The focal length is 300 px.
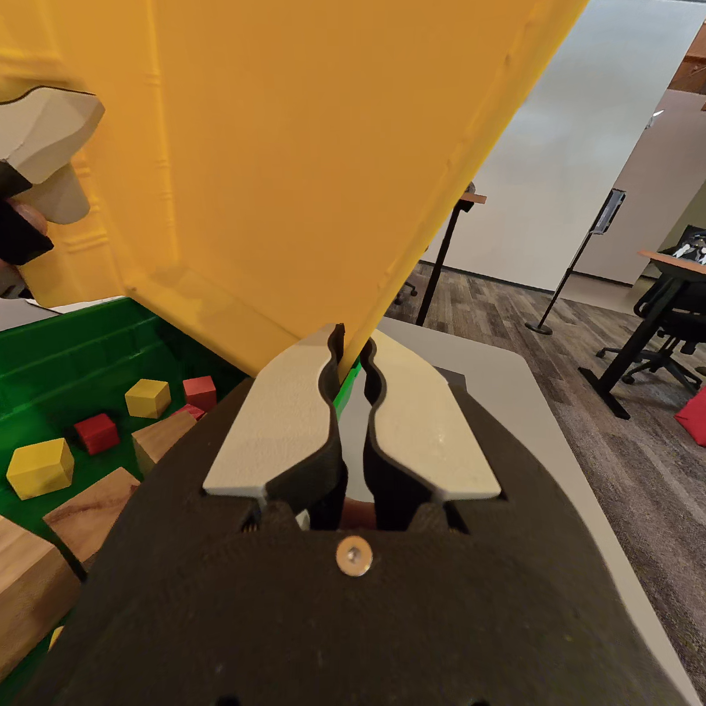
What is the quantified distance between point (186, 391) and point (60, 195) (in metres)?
0.162

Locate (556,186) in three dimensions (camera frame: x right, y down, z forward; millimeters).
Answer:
(2511, -2044, 3647)

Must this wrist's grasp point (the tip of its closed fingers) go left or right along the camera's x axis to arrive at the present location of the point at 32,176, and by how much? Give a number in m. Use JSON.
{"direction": "left", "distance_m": 0.150}

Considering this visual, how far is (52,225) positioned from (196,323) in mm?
93

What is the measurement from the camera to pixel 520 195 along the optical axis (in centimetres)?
376.9

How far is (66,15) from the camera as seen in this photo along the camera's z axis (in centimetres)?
13.4

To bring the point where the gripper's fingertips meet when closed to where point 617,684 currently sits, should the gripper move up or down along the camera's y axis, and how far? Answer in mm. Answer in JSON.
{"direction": "down", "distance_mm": 52}

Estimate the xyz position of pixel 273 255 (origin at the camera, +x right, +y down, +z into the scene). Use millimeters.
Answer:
(-53, -66, 199)

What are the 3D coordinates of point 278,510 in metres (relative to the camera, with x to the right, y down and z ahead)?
(-0.015, 0.031, 0.059)

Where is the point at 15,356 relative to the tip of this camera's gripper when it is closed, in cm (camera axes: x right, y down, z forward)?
(-21.9, 1.2, 4.8)

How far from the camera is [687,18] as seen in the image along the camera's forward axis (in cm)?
284.5

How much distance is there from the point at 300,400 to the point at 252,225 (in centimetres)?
15.5

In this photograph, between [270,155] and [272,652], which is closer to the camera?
[272,652]

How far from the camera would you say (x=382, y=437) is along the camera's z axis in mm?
75

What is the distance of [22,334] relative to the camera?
0.192 metres

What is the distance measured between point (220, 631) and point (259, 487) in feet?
0.079

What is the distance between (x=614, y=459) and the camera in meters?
1.417

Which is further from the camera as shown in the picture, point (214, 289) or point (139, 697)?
point (214, 289)

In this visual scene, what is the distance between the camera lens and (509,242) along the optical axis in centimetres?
402.9

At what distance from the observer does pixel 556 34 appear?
63mm

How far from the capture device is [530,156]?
3578 mm

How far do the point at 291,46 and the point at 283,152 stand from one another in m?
0.041

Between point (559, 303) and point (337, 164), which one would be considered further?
point (559, 303)

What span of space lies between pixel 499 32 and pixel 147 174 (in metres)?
0.210

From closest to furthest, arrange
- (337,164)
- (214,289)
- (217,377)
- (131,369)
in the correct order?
(337,164) → (214,289) → (131,369) → (217,377)

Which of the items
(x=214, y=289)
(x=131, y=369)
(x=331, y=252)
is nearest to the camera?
(x=331, y=252)

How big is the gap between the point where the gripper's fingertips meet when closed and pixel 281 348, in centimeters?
9.4
